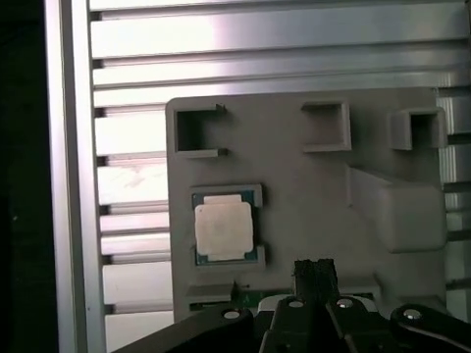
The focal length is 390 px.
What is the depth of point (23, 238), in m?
1.137
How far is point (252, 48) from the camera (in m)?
0.320
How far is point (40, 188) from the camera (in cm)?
114.2
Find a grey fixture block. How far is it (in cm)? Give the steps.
Pixel: (422, 128)
Opposite edges: (388, 130), (445, 126)
Span in the image = sqrt((445 - 388)^2 + (130 - 126)^2) = 57 px
Actual span: about 4.5 cm
Distance = focal length * actual span / span in the image = 390 * 4.5 / 57 = 30.8 cm
